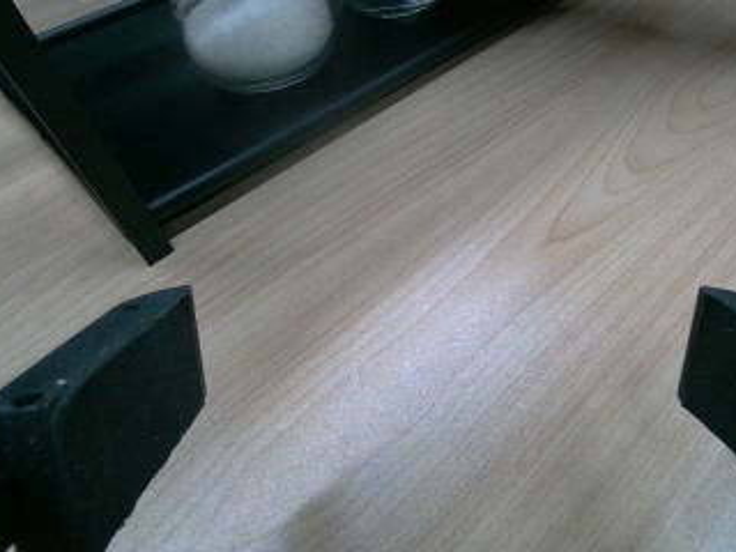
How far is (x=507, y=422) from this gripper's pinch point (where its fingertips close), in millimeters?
34

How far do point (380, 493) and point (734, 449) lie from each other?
7.0cm

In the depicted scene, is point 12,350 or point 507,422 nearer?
point 507,422

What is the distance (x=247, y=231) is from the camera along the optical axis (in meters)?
0.18

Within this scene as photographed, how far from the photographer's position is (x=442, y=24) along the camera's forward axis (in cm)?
24.1

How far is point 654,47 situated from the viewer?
222 mm

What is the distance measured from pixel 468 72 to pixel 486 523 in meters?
0.19

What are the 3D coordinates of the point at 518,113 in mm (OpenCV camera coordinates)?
(62, -67, 202)

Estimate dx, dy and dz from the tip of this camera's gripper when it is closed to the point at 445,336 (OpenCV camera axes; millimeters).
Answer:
(7, 9, 25)

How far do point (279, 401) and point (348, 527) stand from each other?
0.04 metres

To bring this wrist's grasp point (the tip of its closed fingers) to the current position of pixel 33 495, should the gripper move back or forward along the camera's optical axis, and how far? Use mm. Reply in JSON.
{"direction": "back", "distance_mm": 55}

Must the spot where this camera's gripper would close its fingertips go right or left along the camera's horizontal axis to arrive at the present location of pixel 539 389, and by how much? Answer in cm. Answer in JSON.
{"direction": "right", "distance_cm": 2.9}

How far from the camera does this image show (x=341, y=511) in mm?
112

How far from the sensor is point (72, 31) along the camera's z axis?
28.6 centimetres

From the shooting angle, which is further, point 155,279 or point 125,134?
point 125,134

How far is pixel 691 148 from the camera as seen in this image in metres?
0.17

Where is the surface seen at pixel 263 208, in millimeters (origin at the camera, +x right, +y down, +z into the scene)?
(-38, -25, 186)

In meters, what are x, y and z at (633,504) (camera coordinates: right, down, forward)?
(0.057, 0.049, 0.103)

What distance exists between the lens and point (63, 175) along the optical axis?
219 millimetres

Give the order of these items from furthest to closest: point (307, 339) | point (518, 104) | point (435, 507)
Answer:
1. point (518, 104)
2. point (307, 339)
3. point (435, 507)

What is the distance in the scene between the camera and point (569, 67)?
0.22 metres

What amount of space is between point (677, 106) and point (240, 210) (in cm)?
17.4

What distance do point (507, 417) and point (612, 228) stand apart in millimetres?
74

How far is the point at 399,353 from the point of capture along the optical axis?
13.7 cm

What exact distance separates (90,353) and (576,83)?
0.21m

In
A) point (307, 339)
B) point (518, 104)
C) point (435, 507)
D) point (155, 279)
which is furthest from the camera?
point (518, 104)

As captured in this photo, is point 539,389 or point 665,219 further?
point 665,219
